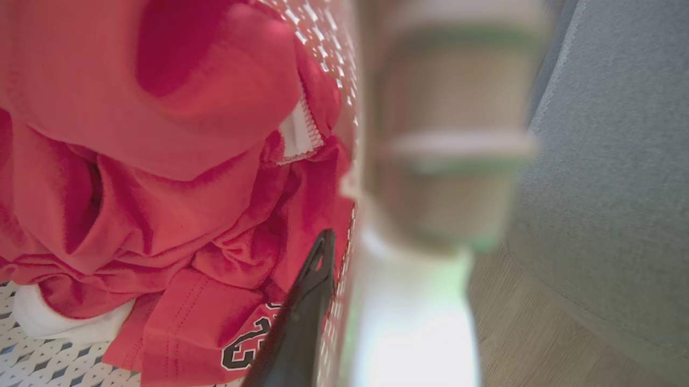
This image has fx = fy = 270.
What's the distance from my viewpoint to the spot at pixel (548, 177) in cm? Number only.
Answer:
21.7
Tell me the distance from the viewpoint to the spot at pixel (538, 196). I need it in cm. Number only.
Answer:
22.2
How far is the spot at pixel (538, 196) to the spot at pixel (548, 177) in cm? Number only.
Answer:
1.8
